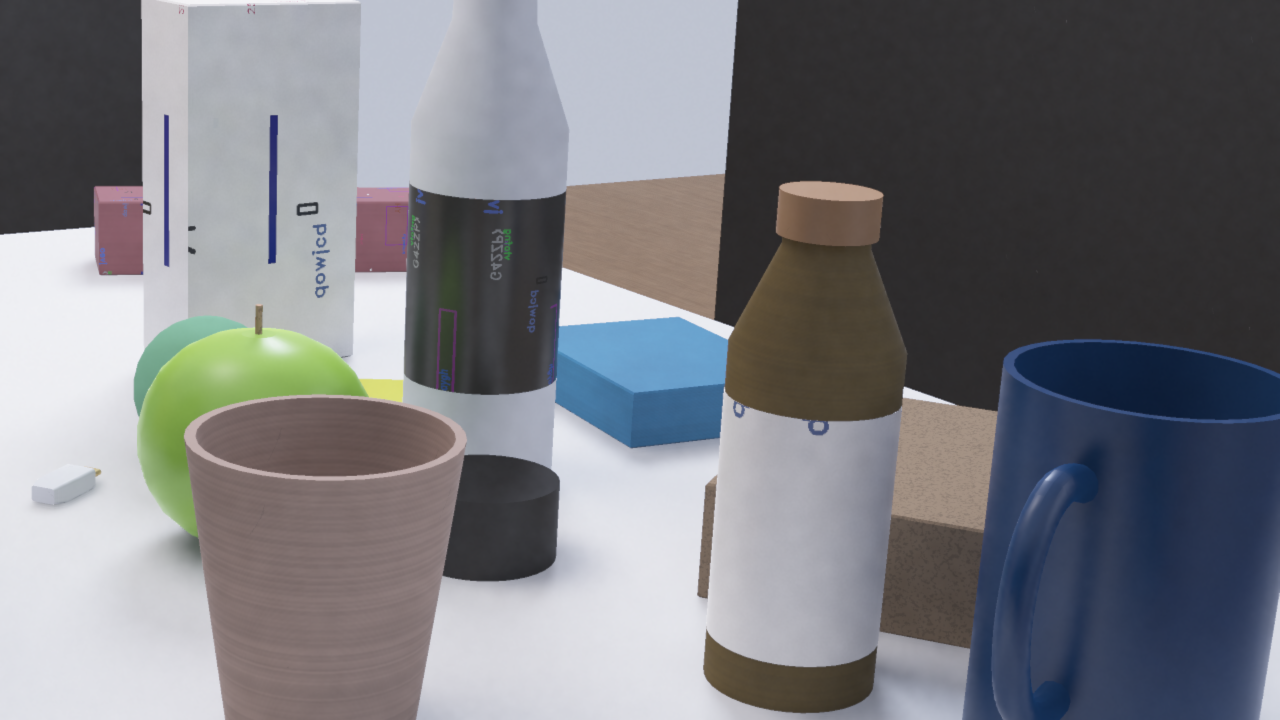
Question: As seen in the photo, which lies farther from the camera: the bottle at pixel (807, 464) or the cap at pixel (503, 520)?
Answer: The cap

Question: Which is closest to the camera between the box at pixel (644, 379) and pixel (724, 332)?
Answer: The box at pixel (644, 379)

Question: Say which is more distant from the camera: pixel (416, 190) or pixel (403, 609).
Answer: Pixel (416, 190)

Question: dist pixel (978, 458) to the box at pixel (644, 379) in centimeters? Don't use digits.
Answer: Eighteen centimetres

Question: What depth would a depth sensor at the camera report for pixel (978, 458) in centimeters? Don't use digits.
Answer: Sixty-nine centimetres

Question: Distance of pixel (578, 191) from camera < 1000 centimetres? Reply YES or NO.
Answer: YES

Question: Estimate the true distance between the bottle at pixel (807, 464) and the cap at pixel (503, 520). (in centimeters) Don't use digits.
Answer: Fourteen centimetres

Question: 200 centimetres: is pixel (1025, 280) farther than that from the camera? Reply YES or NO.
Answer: NO

